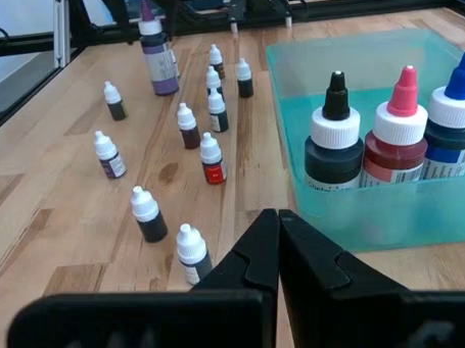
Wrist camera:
compared to the purple-tipped bottle located at (159,58), the black-tipped bottle located at (332,144) is more to the right in this shot.
Since the purple-tipped bottle located at (159,58) won't move, the pink-capped bottle located at (397,144) must go to the left in the image to meet it.
Sliding the black-tipped bottle located at (332,144) over to the purple-tipped bottle located at (159,58) would move it in the image in this vertical direction: up.
the black-tipped bottle located at (332,144) is the destination; in depth from the camera, the purple-tipped bottle located at (159,58) goes closer
Sliding the pink-capped bottle located at (397,144) over to the purple-tipped bottle located at (159,58) would move it in the image in this vertical direction: up.
Relative to the purple-tipped bottle located at (159,58), the pink-capped bottle located at (397,144) in camera depth is closer.
